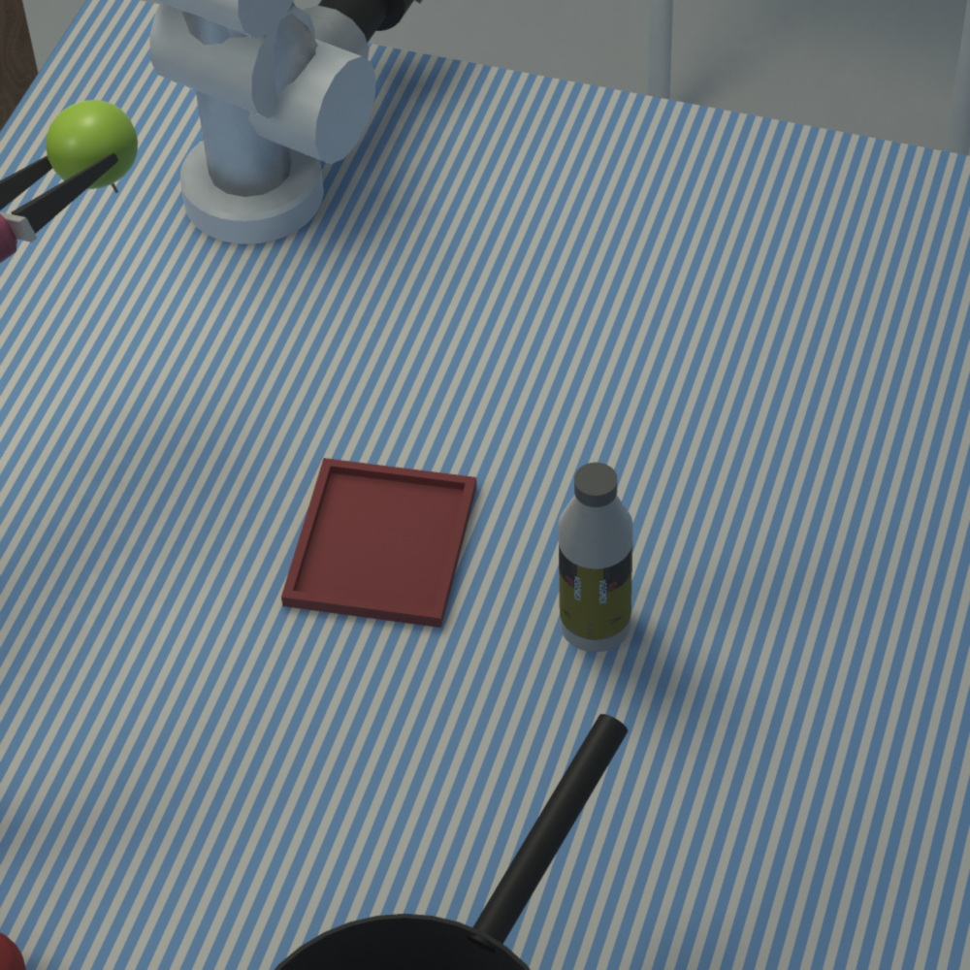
| sensor-to-bottle distance | 1.75 m |
| sensor-to-tray distance | 1.90 m |
| the tray span across | 0.12 m |
| the bottle width estimate | 0.05 m |
